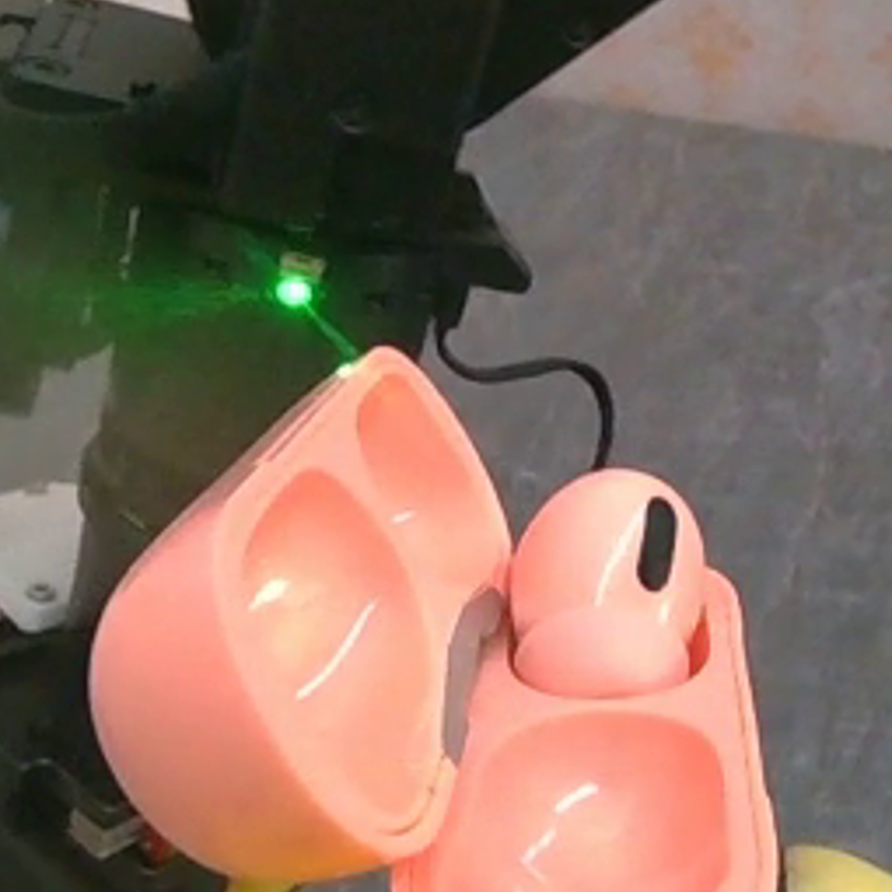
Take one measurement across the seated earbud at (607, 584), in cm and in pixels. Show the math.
Actual size ≈ 1.4 cm
Edges: (508, 584), (701, 584)
Size in the image = 701 - 508 = 193 px
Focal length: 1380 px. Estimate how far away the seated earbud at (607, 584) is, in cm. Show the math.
Depth = focal length * actual size / size in the image = 1380 * 1.4 / 193 = 10.0 cm
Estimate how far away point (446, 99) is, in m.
0.199
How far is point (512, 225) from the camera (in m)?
0.769
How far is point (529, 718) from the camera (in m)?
0.090
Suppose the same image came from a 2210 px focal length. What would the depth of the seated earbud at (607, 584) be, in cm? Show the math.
Depth = focal length * actual size / size in the image = 2210 * 1.4 / 193 = 16.0 cm
